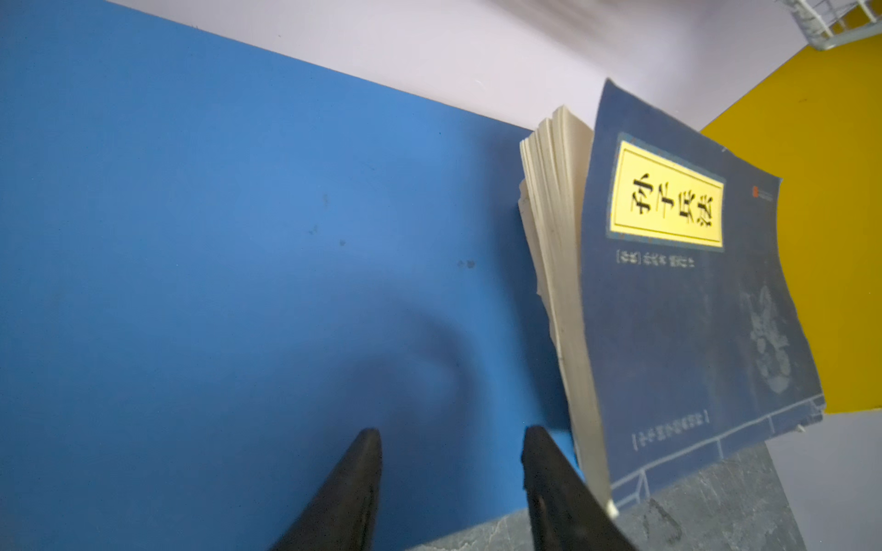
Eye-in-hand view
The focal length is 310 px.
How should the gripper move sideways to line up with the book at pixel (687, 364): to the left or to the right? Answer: Right.
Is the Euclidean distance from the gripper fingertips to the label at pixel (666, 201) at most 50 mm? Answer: No.
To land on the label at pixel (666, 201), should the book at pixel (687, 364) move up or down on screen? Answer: Up.
